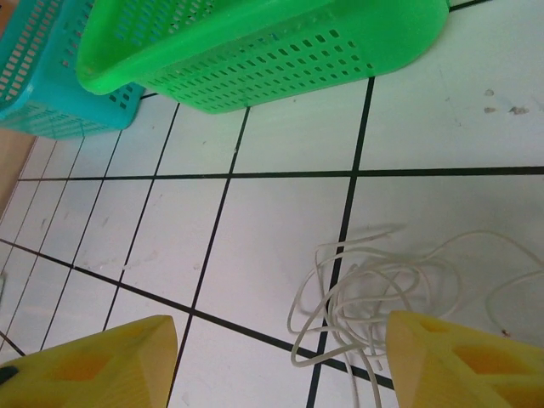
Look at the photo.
### If the teal basket at (44, 101) were dragged vertically to the bottom of the photo, would the bottom-left quarter contain it?
Yes

### To find the teal basket at (44, 101) in a copy of this photo flipped top-to-bottom, should you look on the left or right?
Left

